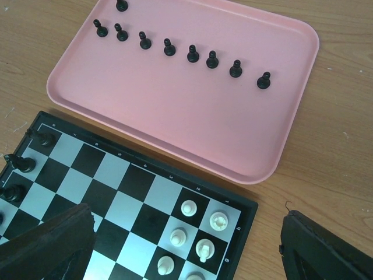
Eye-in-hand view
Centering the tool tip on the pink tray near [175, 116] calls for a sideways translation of 19 mm left.
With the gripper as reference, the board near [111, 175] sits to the left.
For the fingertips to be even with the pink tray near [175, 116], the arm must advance 191 mm.
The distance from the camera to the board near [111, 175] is 252 mm.
